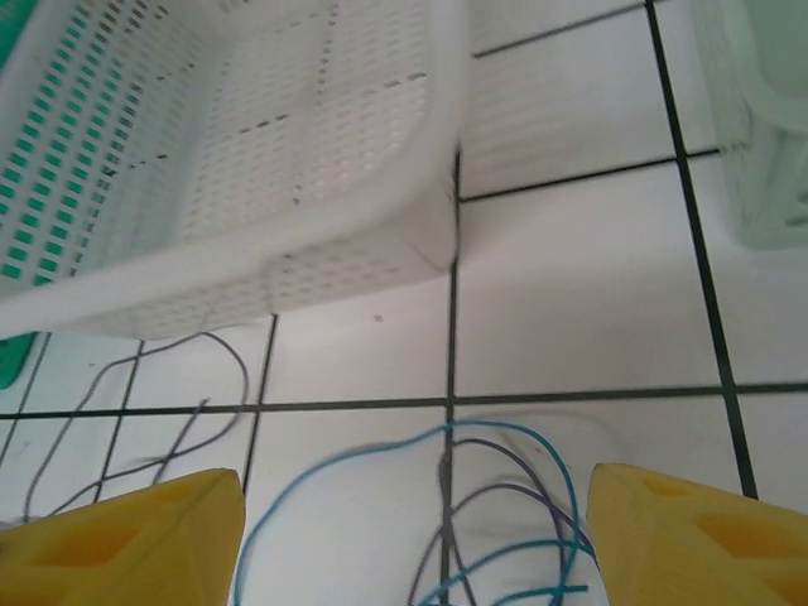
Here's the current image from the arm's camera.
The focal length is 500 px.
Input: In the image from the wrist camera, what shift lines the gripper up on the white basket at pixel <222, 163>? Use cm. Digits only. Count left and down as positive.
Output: +12.6, -1.0
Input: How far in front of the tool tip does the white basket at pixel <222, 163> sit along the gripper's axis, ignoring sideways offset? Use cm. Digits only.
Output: 27.7
